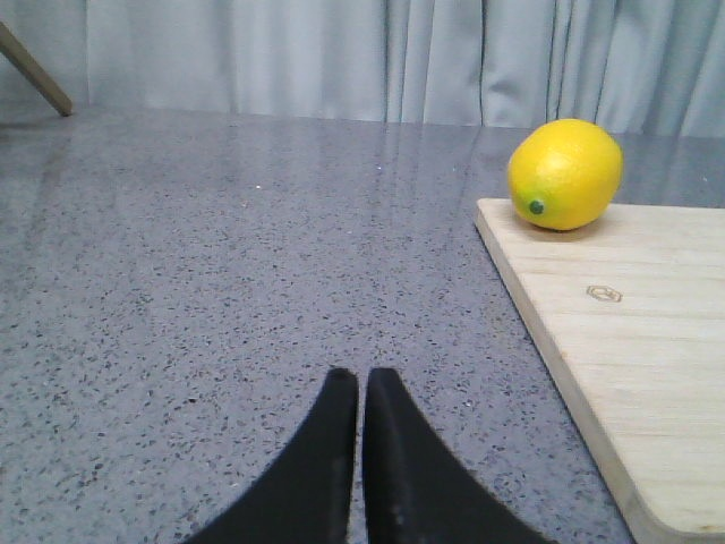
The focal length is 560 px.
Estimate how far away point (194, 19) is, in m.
0.659
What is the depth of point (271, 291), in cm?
31.1
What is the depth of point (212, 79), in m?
0.691
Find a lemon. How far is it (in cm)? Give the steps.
Pixel: (565, 175)
Opposite edges: (508, 174), (622, 174)
Size in pixels = 622 − 508 = 114 px
True size ≈ 6.7 cm
Depth = focal length × true size ÷ size in pixels = 560 × 6.7 ÷ 114 = 32.9 cm
